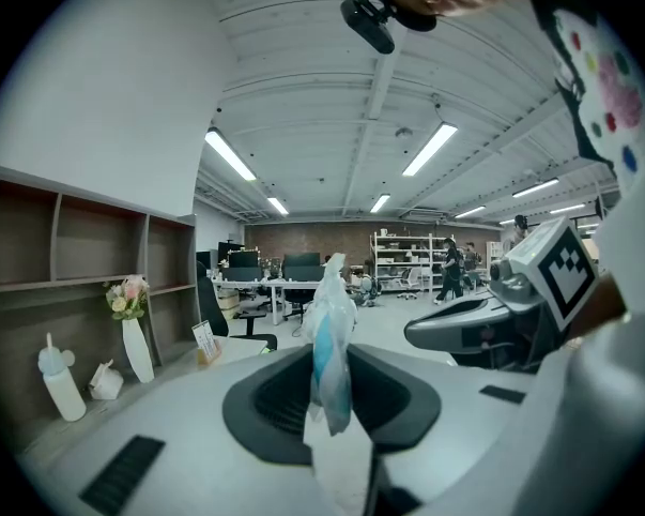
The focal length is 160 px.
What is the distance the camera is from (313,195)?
4240 mm

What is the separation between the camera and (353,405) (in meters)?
0.08

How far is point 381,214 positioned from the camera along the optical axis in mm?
4714

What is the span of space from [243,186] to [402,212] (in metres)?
4.53

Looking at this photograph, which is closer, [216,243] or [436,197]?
[436,197]

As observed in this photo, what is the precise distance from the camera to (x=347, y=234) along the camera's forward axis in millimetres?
4752

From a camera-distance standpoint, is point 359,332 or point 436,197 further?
point 436,197

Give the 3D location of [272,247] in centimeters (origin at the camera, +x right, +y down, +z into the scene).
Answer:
(-156.4, -32.2, 488.0)

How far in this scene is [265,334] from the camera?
126.5 centimetres

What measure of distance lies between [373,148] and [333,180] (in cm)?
131.2

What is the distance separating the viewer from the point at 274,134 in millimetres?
1950

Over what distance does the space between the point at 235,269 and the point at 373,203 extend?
3889 millimetres

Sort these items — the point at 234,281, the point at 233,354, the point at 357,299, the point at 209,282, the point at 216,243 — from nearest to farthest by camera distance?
the point at 233,354, the point at 209,282, the point at 234,281, the point at 357,299, the point at 216,243

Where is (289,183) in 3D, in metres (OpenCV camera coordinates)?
(-0.774, -1.745, 3.551)

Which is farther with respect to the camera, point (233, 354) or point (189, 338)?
point (189, 338)

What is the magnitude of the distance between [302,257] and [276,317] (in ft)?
3.79

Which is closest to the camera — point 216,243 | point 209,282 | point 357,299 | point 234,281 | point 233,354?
point 233,354

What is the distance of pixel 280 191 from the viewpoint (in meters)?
3.92

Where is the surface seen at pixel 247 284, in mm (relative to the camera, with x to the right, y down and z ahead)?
(-1319, 456, 2662)

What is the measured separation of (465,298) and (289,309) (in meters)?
3.53

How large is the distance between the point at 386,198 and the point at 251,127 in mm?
3021

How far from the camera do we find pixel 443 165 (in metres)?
2.41

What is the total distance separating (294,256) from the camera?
8.903 feet
